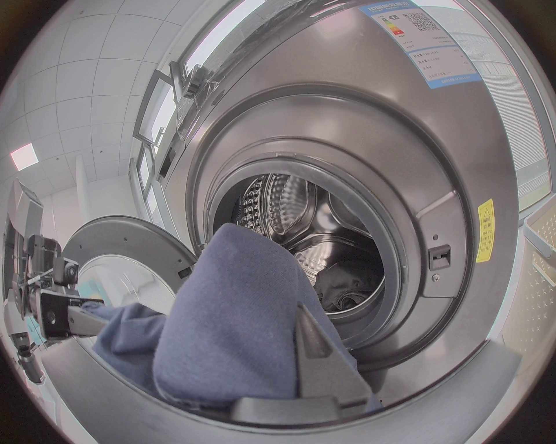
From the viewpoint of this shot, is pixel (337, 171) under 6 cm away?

Nope

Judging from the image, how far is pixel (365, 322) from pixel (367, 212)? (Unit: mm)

About 178 mm apart.

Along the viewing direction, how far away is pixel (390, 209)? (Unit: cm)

It's 11.1 cm away.

